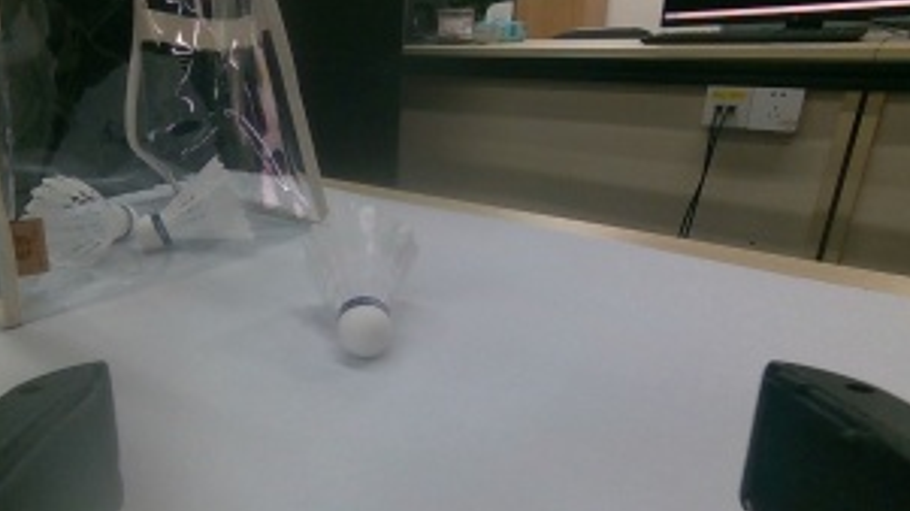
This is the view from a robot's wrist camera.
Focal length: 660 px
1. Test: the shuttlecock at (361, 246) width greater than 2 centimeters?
yes
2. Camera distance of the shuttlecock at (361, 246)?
33.2 centimeters
